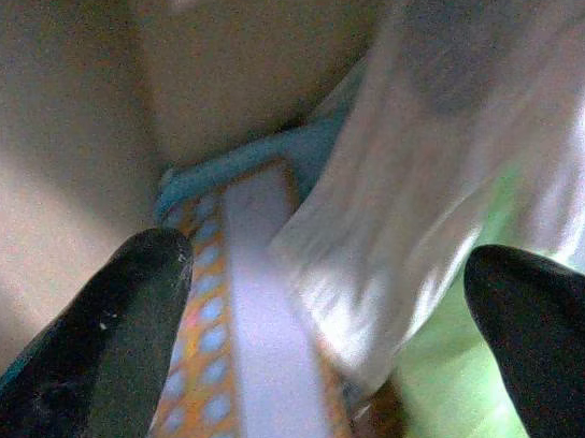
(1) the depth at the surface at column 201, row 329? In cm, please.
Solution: 52.2
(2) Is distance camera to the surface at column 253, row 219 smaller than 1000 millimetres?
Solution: yes
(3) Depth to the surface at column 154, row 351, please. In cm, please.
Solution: 8.1
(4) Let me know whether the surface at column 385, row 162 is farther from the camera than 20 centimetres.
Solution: yes
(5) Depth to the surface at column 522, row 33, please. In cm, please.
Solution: 23.2
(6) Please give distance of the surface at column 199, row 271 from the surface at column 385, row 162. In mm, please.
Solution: 294
